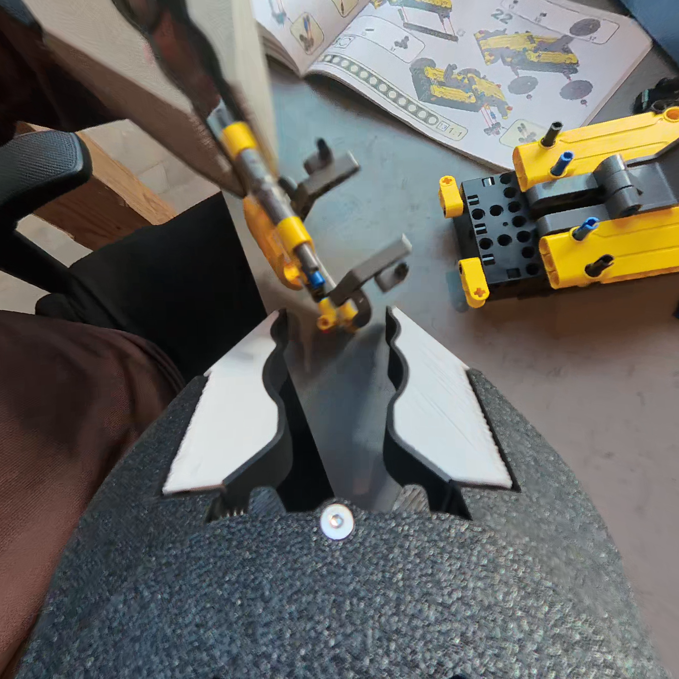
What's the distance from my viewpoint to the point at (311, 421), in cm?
It's about 15.1 centimeters away.
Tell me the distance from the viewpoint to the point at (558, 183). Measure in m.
Roughly 0.123 meters.
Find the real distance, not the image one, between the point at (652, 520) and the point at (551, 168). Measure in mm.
My estimate is 153 millimeters.
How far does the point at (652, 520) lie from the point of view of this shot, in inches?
It's 4.5 inches away.
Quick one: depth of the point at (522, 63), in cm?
17.7 centimeters, roughly.
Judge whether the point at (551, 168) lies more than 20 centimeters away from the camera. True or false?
False.
